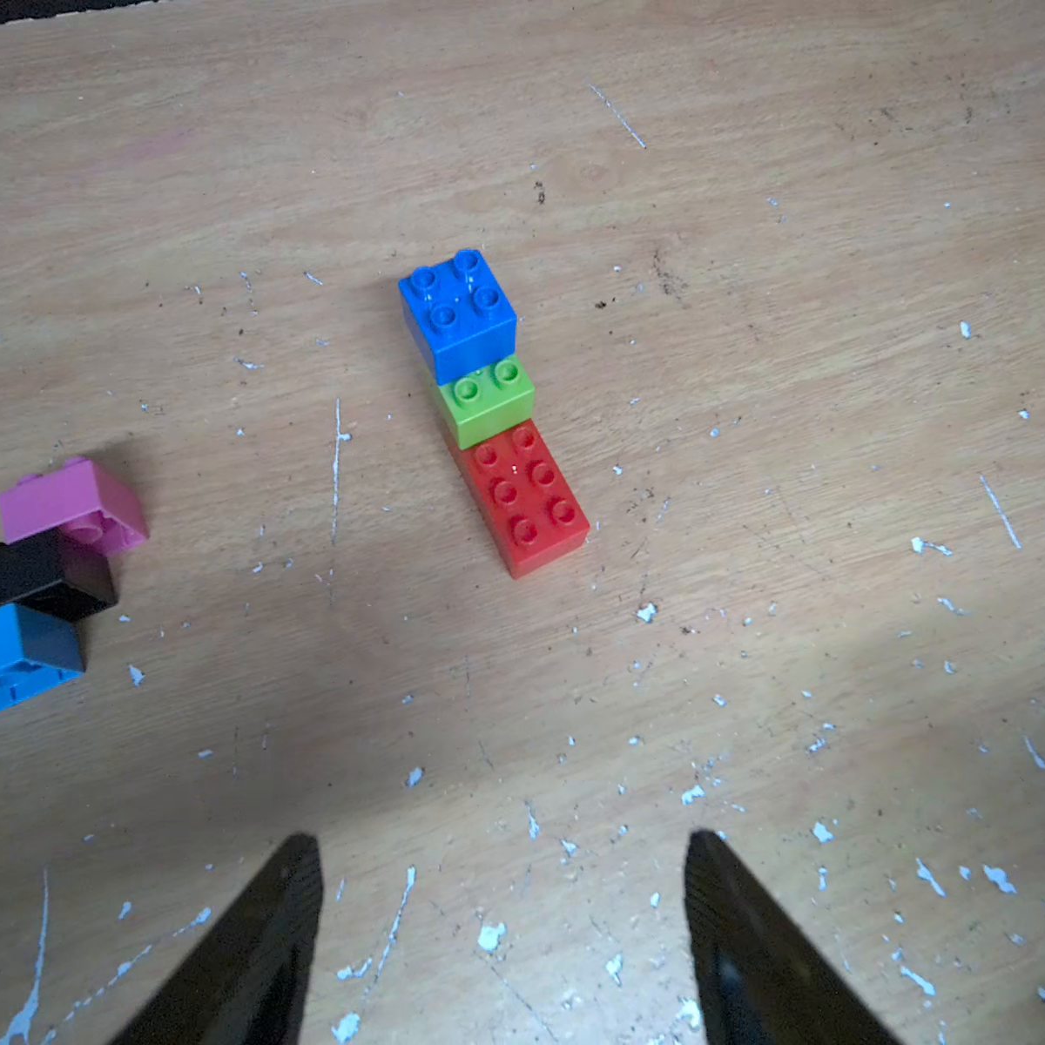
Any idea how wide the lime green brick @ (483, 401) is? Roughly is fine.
About 1 inch.
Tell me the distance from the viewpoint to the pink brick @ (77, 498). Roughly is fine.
About 8 inches.
